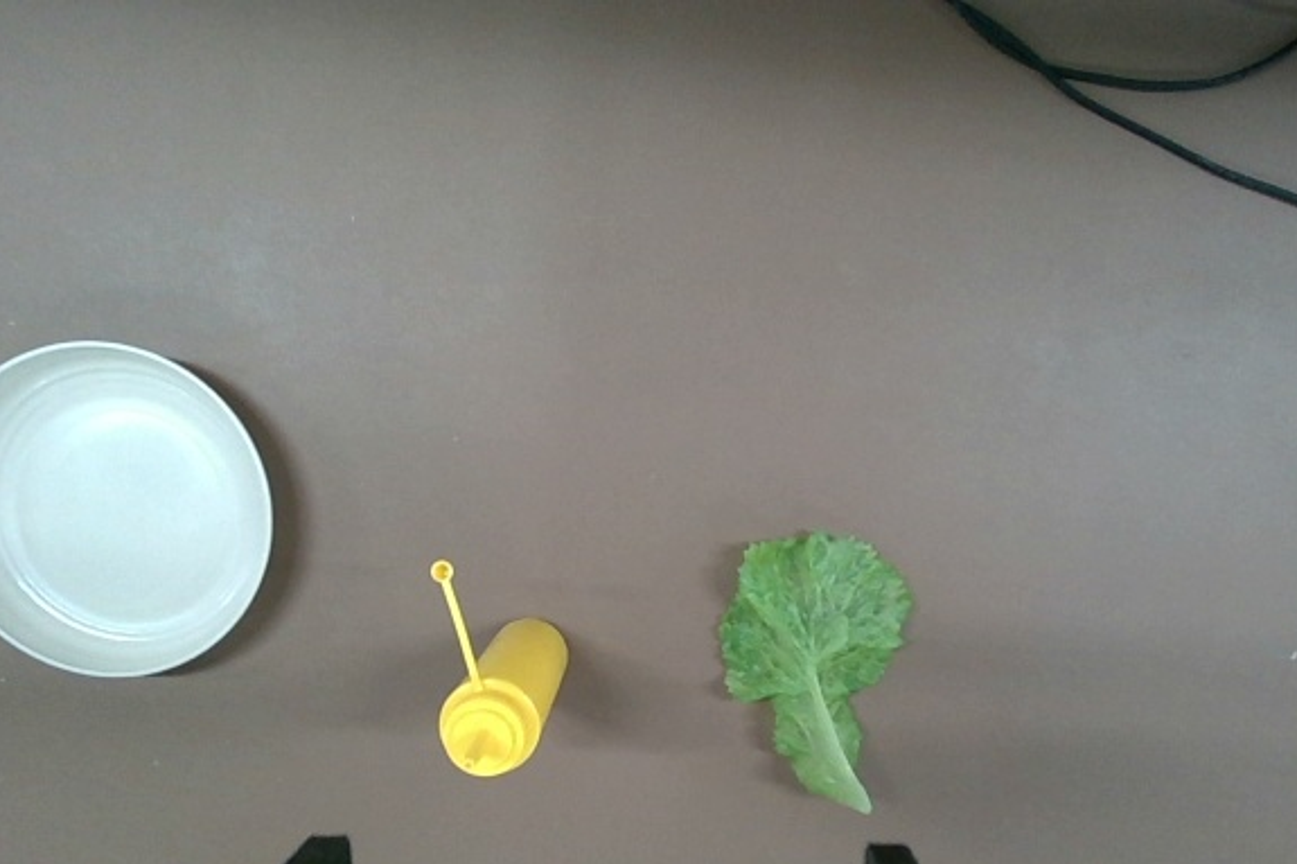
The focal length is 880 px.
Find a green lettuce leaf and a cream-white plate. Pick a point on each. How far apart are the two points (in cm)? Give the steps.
Green lettuce leaf: at (810, 632), depth ≈ 52.9 cm
Cream-white plate: at (109, 497), depth ≈ 52.8 cm
Difference in the image plane ≈ 43.5 cm
Depth difference = 52.9 - 52.8 = 0.1 cm
Distance = sqrt(difference in the image plane^2 + depth difference^2) = sqrt(43.5^2 + 0.1^2) = 43.5 cm
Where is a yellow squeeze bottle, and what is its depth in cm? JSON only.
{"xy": [495, 716], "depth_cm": 39.8}
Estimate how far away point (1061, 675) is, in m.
0.557
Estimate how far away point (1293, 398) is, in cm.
53.6
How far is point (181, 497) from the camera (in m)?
0.529
